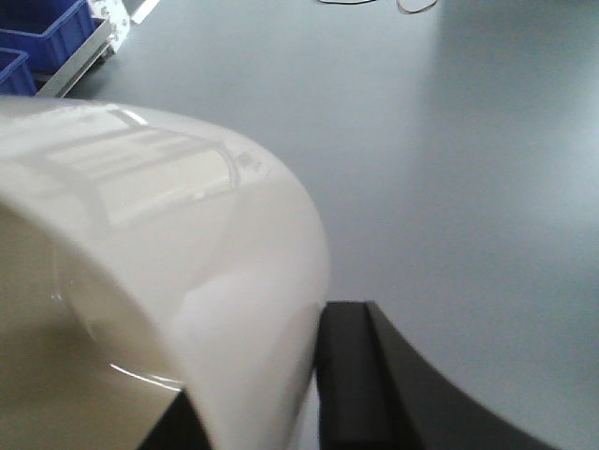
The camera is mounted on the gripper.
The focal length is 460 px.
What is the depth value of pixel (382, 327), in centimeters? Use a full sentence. Seen from the camera, pixel (382, 327) lies at a depth of 10.7 centimeters.
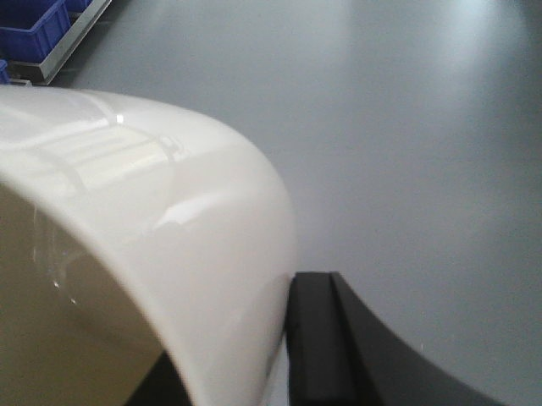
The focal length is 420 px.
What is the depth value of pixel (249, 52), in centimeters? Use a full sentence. Seen from the camera, pixel (249, 52) lies at a depth of 210.2 centimeters.
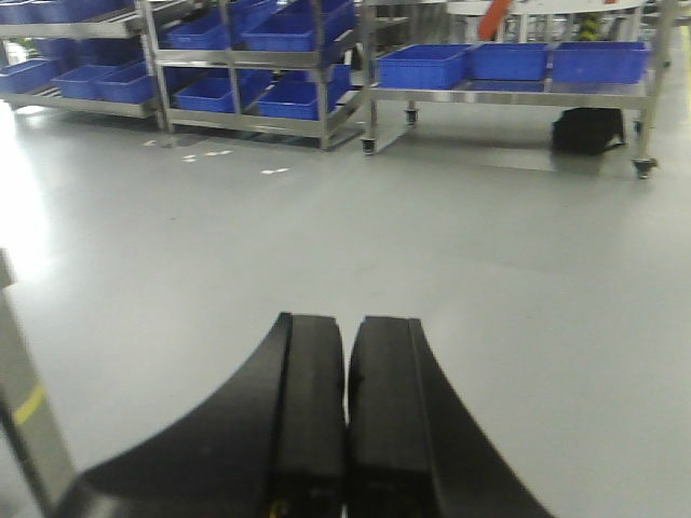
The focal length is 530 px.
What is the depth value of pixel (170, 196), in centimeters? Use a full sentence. Seen from the camera, pixel (170, 196) lies at a depth of 259.0 centimeters.
